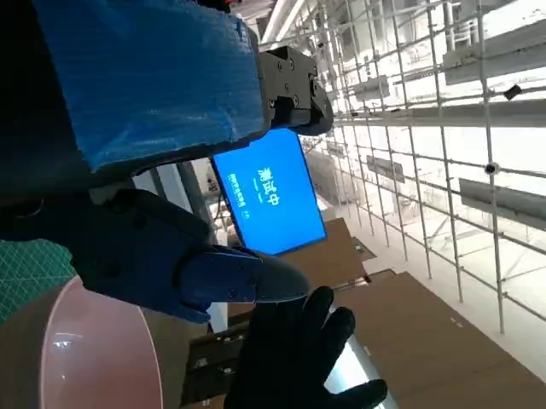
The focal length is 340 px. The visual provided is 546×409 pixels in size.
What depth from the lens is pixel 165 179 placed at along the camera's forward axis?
1066 mm

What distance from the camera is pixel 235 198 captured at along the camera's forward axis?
4.352ft

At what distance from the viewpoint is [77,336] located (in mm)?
307

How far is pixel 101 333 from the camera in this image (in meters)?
0.323

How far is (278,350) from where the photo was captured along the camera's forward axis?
0.906 feet

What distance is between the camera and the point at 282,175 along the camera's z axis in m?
1.376

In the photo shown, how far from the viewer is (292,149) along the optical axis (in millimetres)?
1372

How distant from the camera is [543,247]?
274.3 centimetres

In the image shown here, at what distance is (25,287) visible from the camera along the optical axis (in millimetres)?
328
